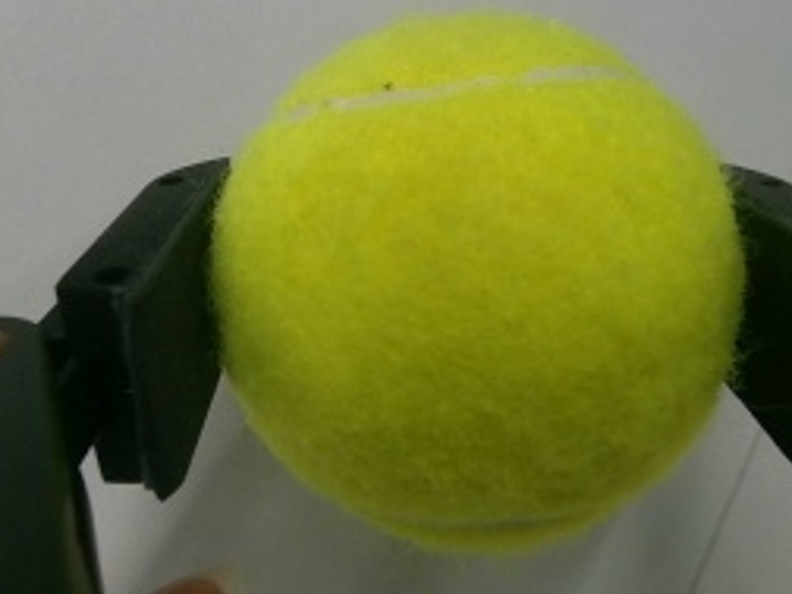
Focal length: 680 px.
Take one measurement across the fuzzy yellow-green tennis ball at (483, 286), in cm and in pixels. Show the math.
Real size ≈ 6.0 cm
Edges: (277, 110), (678, 454)
Size in pixels = sqrt((678 - 277)^2 + (454 - 110)^2) = 528 px
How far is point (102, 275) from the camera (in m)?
0.073
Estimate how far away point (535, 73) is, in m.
0.071
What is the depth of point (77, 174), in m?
0.125
